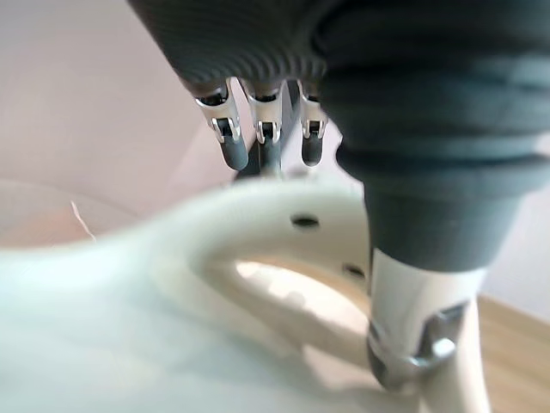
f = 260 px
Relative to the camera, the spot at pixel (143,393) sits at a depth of 107 millimetres.
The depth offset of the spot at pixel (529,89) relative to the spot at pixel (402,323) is -44 millimetres.
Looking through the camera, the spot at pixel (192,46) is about 70 millimetres away.
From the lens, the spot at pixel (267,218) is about 152 millimetres away.
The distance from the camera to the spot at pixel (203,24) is 62 millimetres.
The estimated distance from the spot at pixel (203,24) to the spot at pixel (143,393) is 132 millimetres.
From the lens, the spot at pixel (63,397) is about 109 millimetres away.
